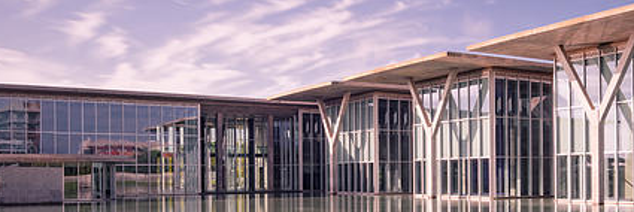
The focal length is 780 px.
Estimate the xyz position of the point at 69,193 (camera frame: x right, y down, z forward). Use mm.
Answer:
(-13683, 4871, 44889)

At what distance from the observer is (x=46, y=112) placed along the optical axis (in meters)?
51.4

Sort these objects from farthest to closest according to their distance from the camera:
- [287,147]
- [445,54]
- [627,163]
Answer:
[287,147]
[445,54]
[627,163]

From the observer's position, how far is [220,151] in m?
65.0

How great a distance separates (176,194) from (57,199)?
13.7 meters

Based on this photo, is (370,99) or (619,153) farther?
(370,99)

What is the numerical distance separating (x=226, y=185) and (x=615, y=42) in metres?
39.3

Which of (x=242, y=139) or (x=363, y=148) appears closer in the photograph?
(x=363, y=148)

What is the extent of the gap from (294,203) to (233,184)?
2713cm

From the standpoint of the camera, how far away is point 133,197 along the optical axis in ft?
173

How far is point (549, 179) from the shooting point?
140 ft

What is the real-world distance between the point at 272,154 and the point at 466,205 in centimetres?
3185

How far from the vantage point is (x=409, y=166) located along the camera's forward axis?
51.5 meters

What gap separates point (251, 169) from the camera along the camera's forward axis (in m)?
65.7

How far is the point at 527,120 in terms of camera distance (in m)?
42.2

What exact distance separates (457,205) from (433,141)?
9557 millimetres

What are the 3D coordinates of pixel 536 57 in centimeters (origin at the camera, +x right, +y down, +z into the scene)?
(1025, -227, 3573)

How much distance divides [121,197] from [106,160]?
5.70 m

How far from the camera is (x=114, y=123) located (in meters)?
53.7

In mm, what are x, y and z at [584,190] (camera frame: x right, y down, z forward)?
(11806, 3729, 33566)

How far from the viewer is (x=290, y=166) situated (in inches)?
2546

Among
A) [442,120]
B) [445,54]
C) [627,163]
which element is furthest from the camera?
[442,120]

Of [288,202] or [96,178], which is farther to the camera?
[96,178]
